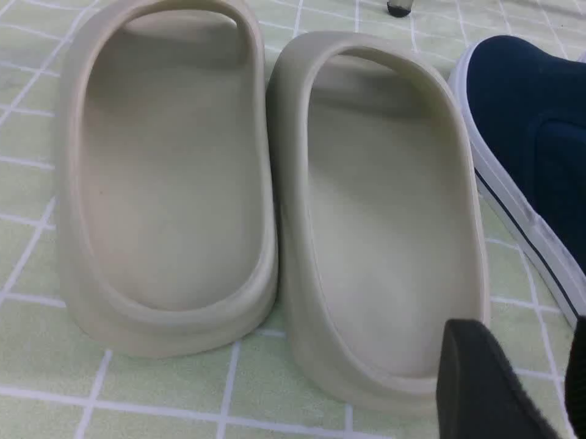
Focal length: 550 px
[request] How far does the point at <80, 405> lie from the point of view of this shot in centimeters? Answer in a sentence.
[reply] The range from the camera to the point at <80, 405> is 20.0 centimetres.
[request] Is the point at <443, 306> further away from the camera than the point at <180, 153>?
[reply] No
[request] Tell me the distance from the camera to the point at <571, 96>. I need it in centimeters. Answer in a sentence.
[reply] From the look of it, the point at <571, 96> is 28.0 centimetres from the camera.
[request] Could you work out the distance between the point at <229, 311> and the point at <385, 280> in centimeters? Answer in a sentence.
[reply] Going straight from the point at <229, 311> to the point at <385, 280> covers 7.5 centimetres.
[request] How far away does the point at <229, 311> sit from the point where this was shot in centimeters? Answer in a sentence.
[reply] From the look of it, the point at <229, 311> is 20.6 centimetres from the camera.
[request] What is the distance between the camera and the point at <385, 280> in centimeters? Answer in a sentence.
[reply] The z-distance from the camera to the point at <385, 280> is 24.3 centimetres.
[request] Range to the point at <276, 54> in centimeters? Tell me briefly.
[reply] The depth of the point at <276, 54> is 39.6 centimetres.
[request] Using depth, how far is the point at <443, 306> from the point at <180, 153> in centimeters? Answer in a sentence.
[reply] Measured in 3D, the distance from the point at <443, 306> to the point at <180, 153> is 14.7 centimetres.
